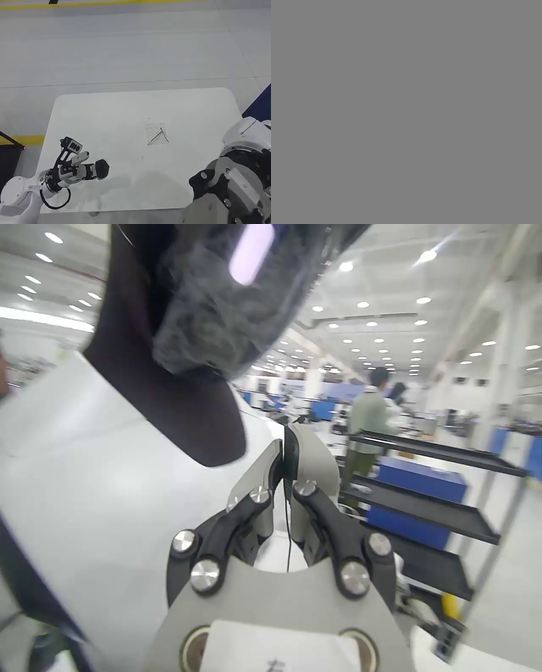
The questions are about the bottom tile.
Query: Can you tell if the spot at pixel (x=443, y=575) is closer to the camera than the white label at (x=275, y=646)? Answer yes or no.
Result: No.
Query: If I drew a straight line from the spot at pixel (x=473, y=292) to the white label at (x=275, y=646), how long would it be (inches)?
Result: 223.2
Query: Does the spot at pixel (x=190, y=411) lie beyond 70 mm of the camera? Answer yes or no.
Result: Yes.
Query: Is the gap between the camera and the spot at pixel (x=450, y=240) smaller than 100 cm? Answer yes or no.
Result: No.
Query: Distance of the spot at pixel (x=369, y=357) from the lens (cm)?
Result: 616.7
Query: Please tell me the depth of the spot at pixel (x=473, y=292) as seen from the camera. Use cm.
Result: 342.1
